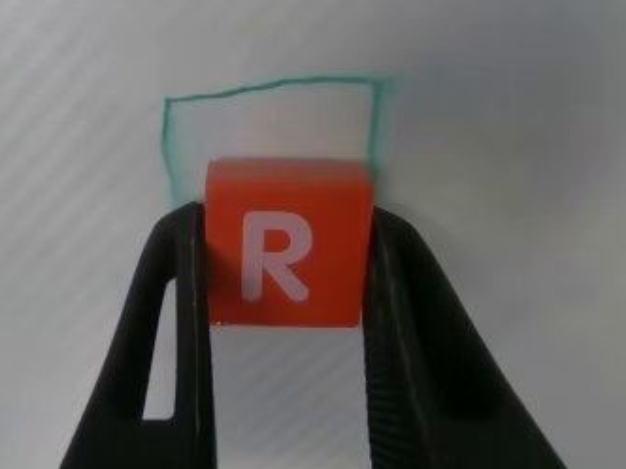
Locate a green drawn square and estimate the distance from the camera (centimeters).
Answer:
(272, 130), 12.2 centimeters

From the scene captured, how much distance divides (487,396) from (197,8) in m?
0.083

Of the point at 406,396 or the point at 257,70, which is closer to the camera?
the point at 406,396

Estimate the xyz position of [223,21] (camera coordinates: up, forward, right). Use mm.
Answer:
(40, 114, -17)

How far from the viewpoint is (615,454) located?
162mm

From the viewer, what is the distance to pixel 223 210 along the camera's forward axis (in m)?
0.106

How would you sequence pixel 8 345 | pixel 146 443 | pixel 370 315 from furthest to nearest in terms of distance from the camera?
pixel 8 345 > pixel 370 315 > pixel 146 443

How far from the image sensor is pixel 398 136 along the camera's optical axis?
12.6 cm

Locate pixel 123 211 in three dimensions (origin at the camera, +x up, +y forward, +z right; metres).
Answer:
(0.005, 0.123, -0.040)

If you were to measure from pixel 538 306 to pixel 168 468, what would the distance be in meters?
0.102

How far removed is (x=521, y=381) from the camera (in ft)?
0.494

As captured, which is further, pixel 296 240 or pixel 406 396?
pixel 296 240

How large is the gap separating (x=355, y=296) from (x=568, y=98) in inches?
2.31

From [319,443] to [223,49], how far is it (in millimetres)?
95

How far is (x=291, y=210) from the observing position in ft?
0.352

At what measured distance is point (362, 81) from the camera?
122 millimetres

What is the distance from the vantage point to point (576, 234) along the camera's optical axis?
0.139 meters

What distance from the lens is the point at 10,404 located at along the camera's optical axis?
0.135 metres

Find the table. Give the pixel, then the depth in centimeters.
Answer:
(12, 27), 10.8 centimeters
